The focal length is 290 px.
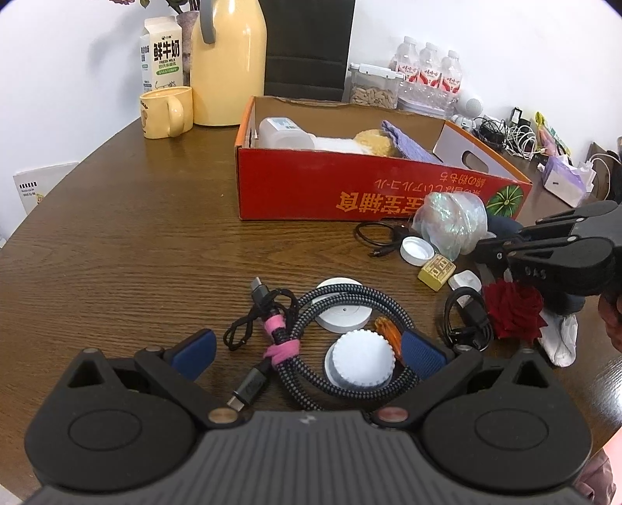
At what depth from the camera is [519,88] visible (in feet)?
1.948

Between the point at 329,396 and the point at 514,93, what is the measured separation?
963mm

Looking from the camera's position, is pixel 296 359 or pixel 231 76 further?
pixel 231 76

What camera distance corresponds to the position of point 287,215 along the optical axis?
258 millimetres

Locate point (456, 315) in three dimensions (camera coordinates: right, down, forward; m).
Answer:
(0.113, 0.042, 0.199)

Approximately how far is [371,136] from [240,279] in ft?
0.710

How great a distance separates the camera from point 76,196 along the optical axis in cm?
27.4

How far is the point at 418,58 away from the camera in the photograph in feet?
1.846

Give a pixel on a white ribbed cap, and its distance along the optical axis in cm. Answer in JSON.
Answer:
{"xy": [359, 363], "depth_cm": 15.0}

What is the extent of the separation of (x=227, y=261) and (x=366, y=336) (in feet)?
0.393

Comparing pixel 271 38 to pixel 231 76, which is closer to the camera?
pixel 231 76

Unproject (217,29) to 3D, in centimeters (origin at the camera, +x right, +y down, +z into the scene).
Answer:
(-14.7, -36.7, 33.8)

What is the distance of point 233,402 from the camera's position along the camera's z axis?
138mm

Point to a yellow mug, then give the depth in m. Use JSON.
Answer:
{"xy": [166, 113], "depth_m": 0.379}

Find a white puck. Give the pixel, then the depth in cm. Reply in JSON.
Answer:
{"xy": [342, 307], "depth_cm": 18.4}

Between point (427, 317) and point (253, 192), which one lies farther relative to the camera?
point (253, 192)

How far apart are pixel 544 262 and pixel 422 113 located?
0.551 meters

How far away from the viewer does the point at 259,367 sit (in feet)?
0.490

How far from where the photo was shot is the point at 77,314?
0.162 metres

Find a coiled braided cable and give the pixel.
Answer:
[342,334]

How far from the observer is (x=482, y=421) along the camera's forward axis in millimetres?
50
